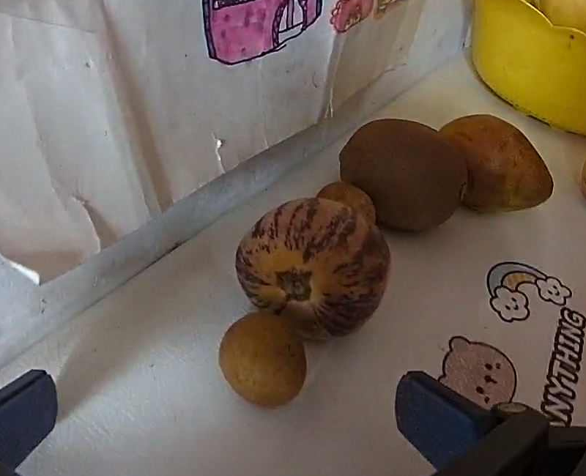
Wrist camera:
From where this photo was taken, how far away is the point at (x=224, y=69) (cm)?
18.5 cm

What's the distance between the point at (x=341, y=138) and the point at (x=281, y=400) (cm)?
19.3 cm

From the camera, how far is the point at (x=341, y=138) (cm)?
31.7 cm

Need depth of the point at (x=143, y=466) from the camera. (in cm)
14.0 cm

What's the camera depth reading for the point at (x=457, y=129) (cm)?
27.8 cm

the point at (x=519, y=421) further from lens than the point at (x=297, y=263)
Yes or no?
No

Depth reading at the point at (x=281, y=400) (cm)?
16.0 cm

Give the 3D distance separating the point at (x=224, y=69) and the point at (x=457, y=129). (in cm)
14.5 cm

